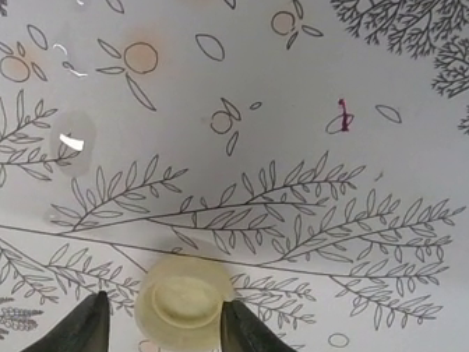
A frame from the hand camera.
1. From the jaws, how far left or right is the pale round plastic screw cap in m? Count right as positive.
0.006
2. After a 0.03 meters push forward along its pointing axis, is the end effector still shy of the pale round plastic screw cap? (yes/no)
No
